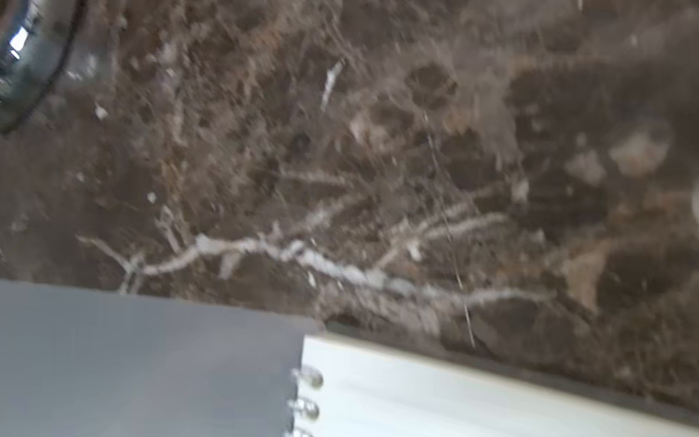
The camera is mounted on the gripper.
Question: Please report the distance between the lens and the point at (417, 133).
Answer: 15.8 cm from the camera.

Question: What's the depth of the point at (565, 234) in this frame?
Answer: It's about 12.6 cm away.

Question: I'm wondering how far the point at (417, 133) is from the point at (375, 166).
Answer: Straight line: 1.9 cm.

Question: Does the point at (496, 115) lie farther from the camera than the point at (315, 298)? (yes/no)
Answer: no

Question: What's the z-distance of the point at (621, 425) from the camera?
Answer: Around 11.1 cm.

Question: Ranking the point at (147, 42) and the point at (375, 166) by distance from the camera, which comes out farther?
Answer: The farther one is the point at (147, 42).

